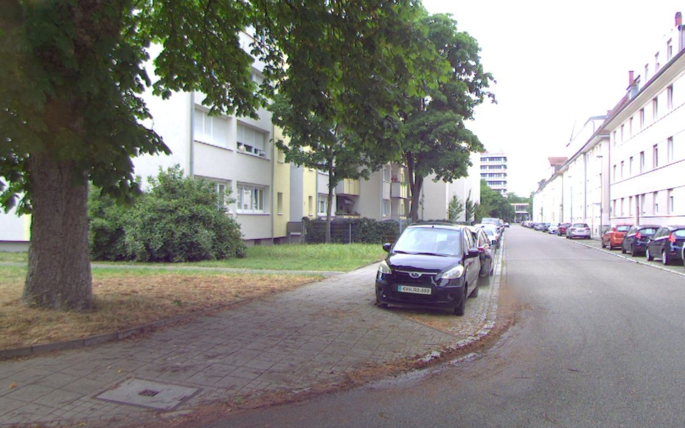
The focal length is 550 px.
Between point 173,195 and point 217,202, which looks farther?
point 217,202

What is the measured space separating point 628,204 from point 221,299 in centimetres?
4124

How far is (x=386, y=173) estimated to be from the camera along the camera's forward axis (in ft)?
152

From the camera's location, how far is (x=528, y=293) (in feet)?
38.8

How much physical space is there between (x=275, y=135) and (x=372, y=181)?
46.3 feet

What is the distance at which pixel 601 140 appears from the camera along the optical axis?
2240 inches

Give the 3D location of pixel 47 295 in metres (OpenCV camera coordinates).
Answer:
(-3.79, 1.00, 7.23)

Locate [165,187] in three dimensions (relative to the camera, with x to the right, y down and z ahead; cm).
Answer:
(-596, -86, 1886)

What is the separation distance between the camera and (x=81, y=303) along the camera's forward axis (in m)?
7.50

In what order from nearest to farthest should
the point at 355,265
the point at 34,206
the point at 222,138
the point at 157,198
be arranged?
the point at 34,206, the point at 355,265, the point at 157,198, the point at 222,138

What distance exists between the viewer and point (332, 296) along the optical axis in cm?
1006

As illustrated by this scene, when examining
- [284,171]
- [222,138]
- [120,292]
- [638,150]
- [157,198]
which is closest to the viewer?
[120,292]

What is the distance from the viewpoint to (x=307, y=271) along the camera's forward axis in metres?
13.6

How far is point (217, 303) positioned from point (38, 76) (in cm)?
412

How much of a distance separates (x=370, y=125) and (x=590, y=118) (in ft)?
210

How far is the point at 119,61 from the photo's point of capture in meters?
6.12

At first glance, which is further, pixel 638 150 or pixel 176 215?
pixel 638 150

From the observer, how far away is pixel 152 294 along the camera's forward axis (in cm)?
844

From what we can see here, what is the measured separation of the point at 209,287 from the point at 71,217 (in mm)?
3292

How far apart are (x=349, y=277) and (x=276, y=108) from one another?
49.2 ft

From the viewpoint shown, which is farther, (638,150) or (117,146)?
(638,150)

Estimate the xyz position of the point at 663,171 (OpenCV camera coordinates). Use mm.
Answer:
(19637, -2511, 32943)

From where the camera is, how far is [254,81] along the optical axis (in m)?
11.3
